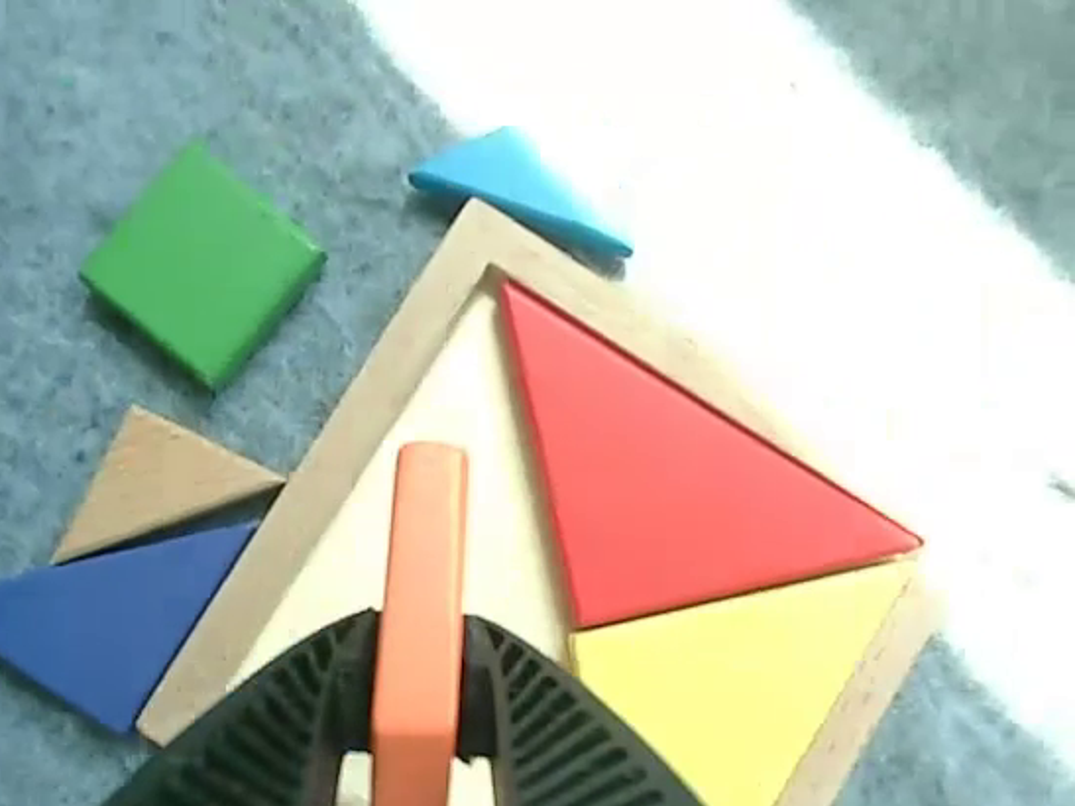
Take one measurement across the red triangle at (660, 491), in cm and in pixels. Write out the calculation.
Physical size ≈ 4.9 cm
Edge pixels: (576, 626), (713, 409)
Apparent size = √((713 - 576)² + (626 - 409)²) = 257 px
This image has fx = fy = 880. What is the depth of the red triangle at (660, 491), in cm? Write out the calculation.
Depth = focal length · physical size / apparent size = 880 · 4.9 / 257 = 16.8 cm
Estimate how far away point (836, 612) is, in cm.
17.0
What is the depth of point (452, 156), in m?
0.18
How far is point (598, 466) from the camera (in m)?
0.17
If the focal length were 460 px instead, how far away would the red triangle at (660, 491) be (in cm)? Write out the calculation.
Depth = focal length · physical size / apparent size = 460 · 4.9 / 257 = 8.8 cm
